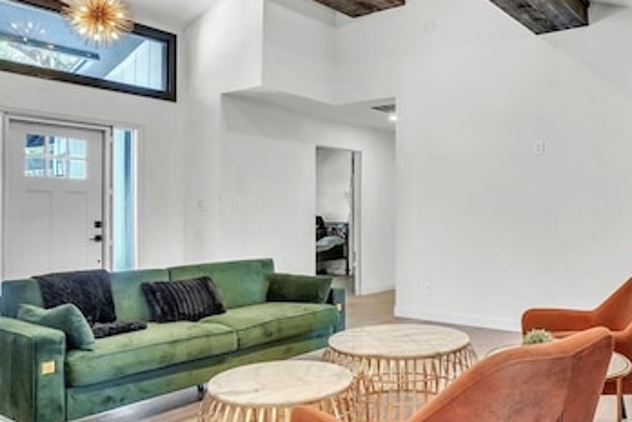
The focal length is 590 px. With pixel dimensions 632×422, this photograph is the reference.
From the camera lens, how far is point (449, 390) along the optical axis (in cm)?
131

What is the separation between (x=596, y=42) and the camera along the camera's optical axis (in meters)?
4.78

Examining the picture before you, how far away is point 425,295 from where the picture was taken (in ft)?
19.6

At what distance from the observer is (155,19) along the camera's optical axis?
680 cm

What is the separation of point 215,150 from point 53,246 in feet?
5.87

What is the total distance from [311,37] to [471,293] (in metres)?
3.17

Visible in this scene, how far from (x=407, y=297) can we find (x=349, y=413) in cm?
352

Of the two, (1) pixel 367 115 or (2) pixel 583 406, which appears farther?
(1) pixel 367 115

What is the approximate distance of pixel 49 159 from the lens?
6.25 meters

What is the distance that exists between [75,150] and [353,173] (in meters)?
3.32

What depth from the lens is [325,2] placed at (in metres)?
6.13

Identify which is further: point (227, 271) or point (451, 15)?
point (451, 15)

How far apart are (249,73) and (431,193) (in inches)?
85.9

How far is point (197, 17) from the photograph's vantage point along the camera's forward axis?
22.5ft

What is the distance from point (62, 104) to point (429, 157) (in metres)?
3.57

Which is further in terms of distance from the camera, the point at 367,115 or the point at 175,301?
the point at 367,115

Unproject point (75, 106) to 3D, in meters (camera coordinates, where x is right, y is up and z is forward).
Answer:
(-2.27, 1.01, 6.22)

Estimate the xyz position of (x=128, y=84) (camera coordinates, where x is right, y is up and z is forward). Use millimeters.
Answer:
(-1916, 1324, 6638)

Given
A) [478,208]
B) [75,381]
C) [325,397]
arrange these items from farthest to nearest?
[478,208], [75,381], [325,397]

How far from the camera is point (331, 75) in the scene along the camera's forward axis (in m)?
6.62

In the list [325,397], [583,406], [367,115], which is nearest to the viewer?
[583,406]

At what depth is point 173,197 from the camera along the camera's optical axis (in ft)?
22.7

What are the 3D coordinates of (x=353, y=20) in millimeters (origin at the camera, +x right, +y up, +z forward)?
(438, 2095, 6543)
